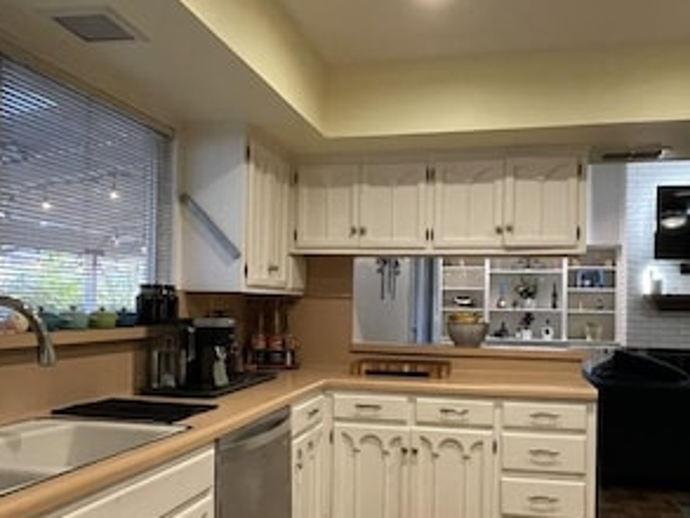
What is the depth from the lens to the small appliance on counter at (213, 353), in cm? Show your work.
Opposite edges: (213, 315), (213, 391)
Actual span across the view ≈ 31.9 cm
Span in the image = 391 − 315 = 76 px
Focal length ≈ 650 px
Depth = focal length × actual span / span in the image = 650 × 31.9 / 76 = 272.8 cm
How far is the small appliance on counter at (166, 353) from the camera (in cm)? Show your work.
Opposite edges: (166, 323), (166, 393)
Actual span across the view ≈ 29.5 cm
Span in the image = 393 − 323 = 70 px
Depth = focal length × actual span / span in the image = 650 × 29.5 / 70 = 273.9 cm
